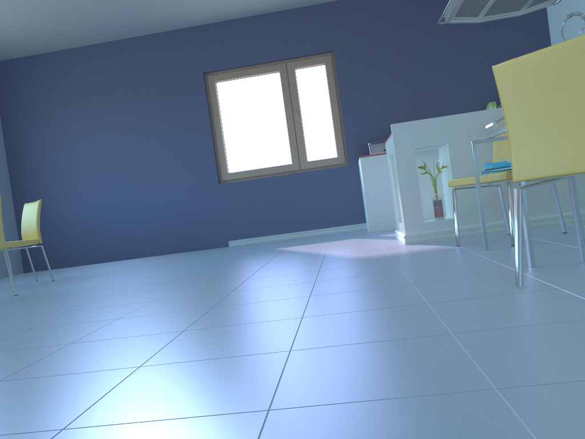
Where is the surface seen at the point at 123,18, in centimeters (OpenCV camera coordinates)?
(-174, -206, 520)

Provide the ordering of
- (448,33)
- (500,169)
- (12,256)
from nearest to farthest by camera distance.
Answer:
1. (500,169)
2. (448,33)
3. (12,256)

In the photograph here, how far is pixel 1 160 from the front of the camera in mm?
5879

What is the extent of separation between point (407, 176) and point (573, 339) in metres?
2.37

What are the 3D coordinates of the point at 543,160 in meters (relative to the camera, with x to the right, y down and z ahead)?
(0.75, -0.18, 1.52)

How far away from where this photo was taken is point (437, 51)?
541 cm

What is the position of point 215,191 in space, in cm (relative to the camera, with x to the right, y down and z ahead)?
(-87, -32, 572)

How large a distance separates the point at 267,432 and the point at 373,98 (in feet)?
16.6

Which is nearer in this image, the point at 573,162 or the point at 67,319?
the point at 573,162

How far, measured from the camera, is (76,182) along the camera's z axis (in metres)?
5.89

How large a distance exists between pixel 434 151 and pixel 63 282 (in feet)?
10.1

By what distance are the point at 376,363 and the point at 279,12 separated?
5.20 metres

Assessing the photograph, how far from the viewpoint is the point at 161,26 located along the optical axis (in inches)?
218

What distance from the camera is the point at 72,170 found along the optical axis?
5888 mm

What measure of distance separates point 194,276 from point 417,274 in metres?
1.57

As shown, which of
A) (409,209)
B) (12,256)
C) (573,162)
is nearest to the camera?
(573,162)

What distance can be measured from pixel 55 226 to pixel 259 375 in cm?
555

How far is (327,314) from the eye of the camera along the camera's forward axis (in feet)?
5.21

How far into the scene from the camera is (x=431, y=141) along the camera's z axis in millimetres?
3318

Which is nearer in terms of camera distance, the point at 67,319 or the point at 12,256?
the point at 67,319

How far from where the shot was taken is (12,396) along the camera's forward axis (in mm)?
1182

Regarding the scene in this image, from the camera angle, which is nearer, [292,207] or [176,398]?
[176,398]

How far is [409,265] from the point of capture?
94.4 inches
